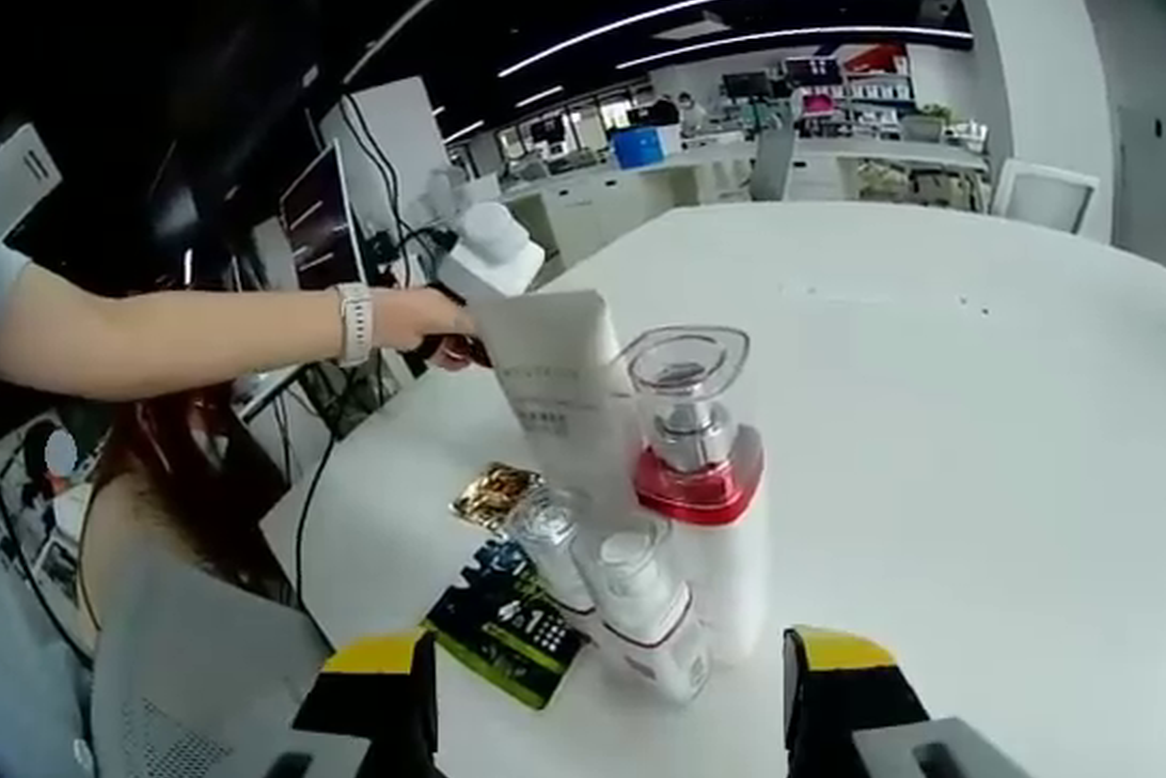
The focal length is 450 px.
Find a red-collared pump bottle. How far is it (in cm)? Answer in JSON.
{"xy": [697, 473], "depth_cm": 13.2}
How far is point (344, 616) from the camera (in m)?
0.285
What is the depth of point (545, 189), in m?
2.720
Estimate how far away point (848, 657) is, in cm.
8.6
